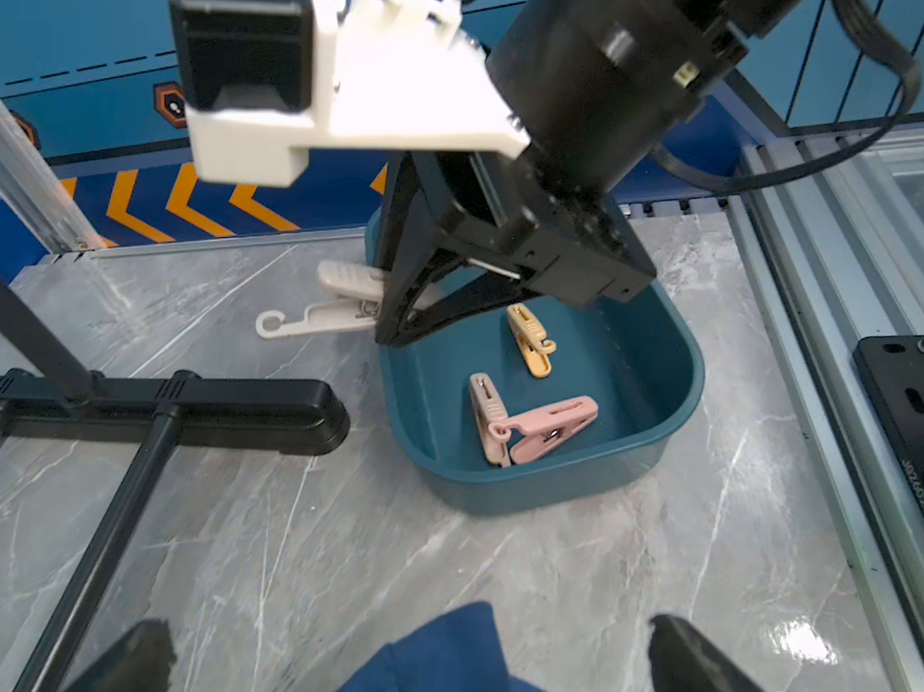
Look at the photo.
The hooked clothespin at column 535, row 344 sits 28.2 cm from the gripper's fingertips.
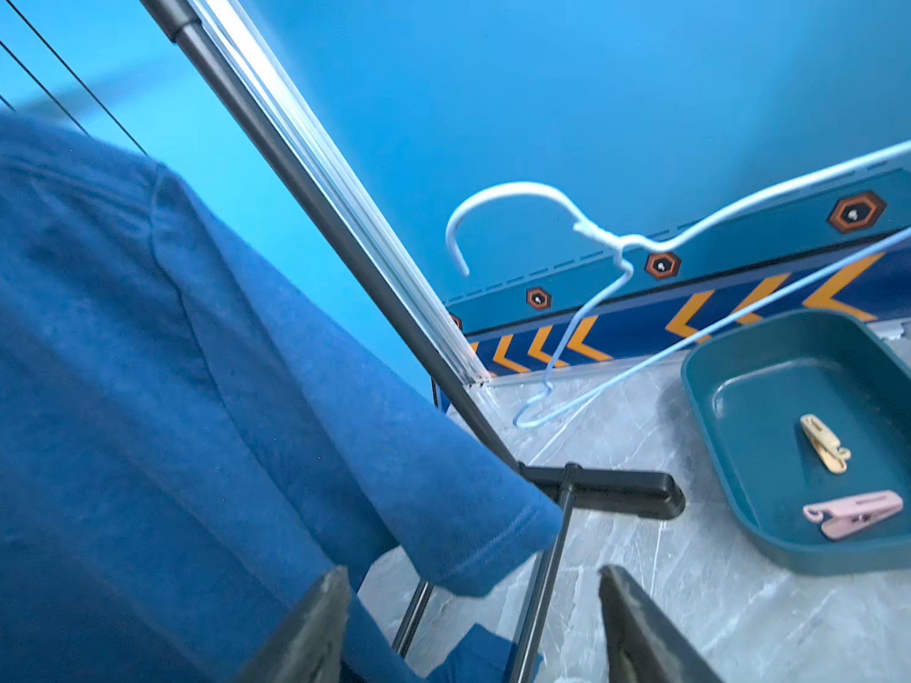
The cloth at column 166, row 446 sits 13.9 cm from the gripper's fingertips.
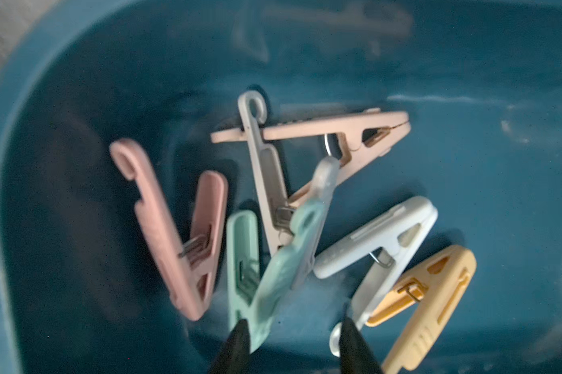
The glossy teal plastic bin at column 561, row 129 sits 15.4 cm from the gripper's fingertips.
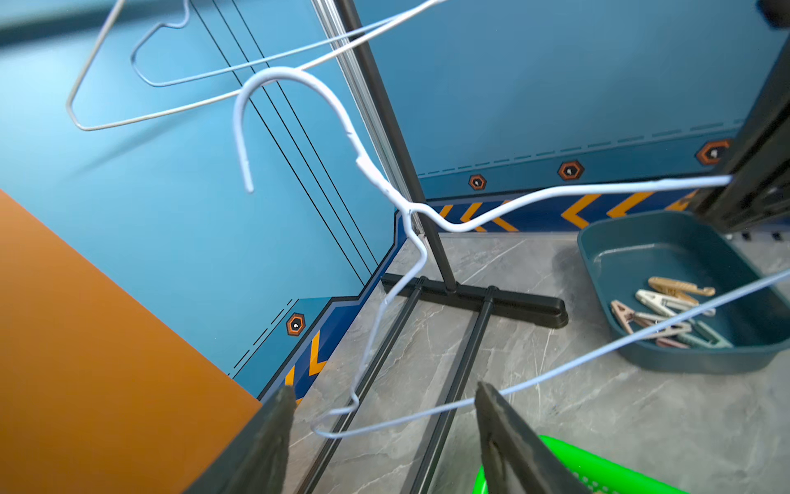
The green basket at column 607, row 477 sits 28.5 cm from the gripper's fingertips.
